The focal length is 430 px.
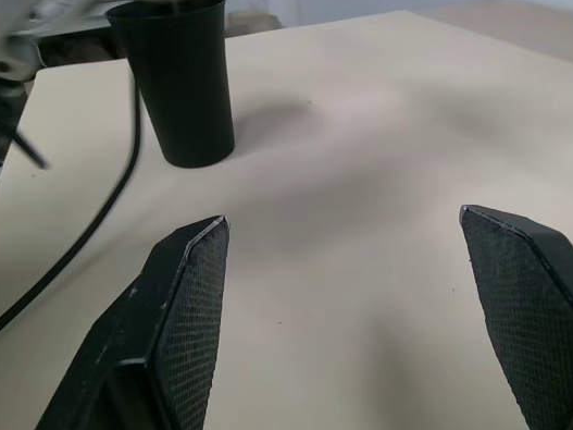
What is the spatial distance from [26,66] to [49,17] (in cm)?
2.9

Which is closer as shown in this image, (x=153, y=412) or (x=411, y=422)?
(x=153, y=412)

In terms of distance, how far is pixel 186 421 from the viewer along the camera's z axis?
0.069 metres

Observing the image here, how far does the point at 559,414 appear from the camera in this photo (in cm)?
6.4

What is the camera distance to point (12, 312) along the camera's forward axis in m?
0.226

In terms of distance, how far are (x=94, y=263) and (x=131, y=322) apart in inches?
8.28

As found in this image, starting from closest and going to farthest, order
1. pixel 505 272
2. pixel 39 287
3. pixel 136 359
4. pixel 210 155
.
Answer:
pixel 136 359, pixel 505 272, pixel 39 287, pixel 210 155

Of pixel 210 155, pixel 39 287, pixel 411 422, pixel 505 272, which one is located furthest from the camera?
pixel 210 155

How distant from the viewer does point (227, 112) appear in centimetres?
34.2

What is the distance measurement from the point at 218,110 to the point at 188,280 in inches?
10.62

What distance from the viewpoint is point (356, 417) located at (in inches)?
6.26

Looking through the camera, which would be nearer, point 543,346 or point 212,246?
point 543,346

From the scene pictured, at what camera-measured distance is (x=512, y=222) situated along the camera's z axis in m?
0.079

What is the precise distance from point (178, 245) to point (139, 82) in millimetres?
246

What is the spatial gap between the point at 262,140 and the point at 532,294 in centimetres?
31.2

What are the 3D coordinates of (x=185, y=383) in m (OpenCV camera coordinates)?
(-0.016, 0.026, 0.068)

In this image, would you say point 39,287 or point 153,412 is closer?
point 153,412

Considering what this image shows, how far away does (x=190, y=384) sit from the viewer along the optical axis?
7.1 cm

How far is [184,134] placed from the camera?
31.4cm

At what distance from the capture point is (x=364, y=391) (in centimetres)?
16.7

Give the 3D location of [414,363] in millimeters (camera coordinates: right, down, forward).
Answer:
(51, 59, 171)

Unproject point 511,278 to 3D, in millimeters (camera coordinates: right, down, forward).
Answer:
(41, 11, 76)

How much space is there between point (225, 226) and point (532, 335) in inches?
2.61
